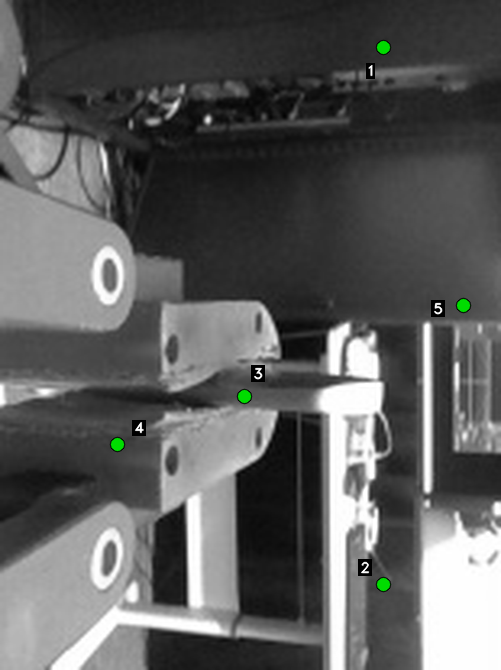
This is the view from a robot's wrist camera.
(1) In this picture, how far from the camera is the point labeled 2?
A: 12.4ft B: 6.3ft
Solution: B
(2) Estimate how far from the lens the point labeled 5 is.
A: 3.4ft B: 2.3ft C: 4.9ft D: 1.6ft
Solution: C
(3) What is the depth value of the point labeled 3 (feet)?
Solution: 0.3ft
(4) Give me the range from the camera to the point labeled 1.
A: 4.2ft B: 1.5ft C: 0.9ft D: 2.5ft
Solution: A
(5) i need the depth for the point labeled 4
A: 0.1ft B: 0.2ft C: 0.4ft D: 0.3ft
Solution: D
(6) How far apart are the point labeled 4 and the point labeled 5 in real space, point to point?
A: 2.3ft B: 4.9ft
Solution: B
